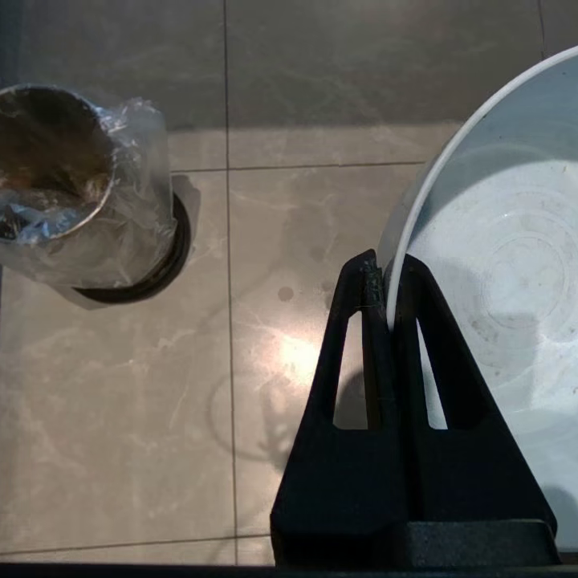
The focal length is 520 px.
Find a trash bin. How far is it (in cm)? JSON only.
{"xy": [46, 181], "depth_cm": 69.8}
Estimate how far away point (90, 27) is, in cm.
91.8
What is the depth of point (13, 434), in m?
0.801
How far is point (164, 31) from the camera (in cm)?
92.5
